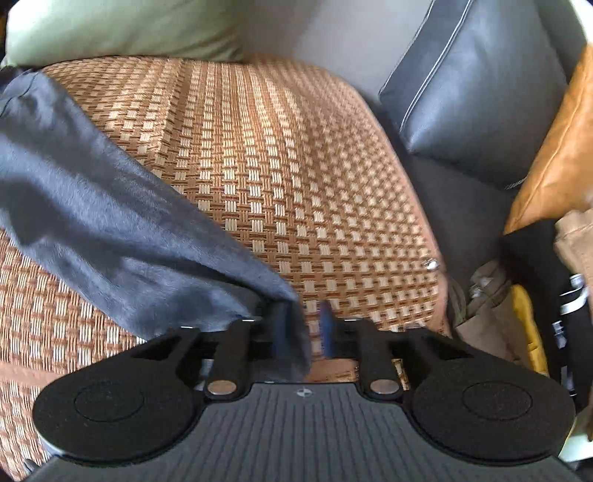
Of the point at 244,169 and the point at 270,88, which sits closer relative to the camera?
the point at 244,169

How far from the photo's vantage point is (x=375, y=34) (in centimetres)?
36.0

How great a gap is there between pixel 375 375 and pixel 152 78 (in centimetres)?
31.5

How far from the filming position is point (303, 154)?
0.802ft

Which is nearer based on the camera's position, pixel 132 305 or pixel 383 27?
pixel 132 305

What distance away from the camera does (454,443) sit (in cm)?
3.8

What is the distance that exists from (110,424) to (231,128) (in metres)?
0.24

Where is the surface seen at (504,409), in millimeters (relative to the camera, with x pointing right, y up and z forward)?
(44, -35, 42)

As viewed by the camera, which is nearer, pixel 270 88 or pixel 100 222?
pixel 100 222

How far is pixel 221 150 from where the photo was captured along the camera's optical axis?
0.21 m

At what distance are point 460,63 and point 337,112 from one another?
0.740ft

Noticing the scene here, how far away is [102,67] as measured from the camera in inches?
7.80

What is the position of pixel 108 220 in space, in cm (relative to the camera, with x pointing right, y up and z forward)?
(-11.4, 1.7, 13.5)

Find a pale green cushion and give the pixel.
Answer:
(118, 26)

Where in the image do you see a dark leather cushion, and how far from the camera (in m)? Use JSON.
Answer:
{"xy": [478, 88], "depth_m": 0.316}

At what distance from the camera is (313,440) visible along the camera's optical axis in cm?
4.4

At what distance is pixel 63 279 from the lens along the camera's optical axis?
118mm

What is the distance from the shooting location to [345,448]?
0.137ft

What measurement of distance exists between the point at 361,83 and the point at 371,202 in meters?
0.31
